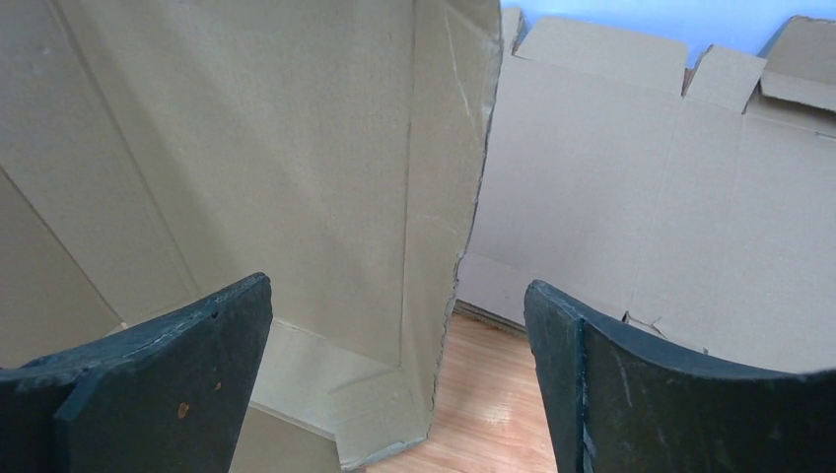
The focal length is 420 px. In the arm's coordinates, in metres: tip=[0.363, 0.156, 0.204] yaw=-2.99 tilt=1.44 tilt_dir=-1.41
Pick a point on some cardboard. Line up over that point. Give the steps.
Cardboard: pixel (239, 140)
Going straight down, the gripper lands at: (421, 389)
Gap right in the image ≈ -0.088 m
Gap up in the image ≈ 0.094 m
Image right, in the arm's axes = (cos(yaw), sin(yaw)) = (cos(-2.99), sin(-2.99)) = (-0.989, -0.151)
Image up, in the arm's axes = (-sin(yaw), cos(yaw)) = (0.151, -0.989)
Move = gap right × image right + gap up × image up = -0.088 × (-0.989, -0.151) + 0.094 × (0.151, -0.989) = (0.101, -0.080) m
New position = tip + move = (0.363, 0.156) + (0.101, -0.080) = (0.464, 0.076) m
Distance to move = √(0.101² + (-0.080)²) = 0.129 m
Lined up before moving (within 0.02 m)? 0.129 ≥ 0.02, so no
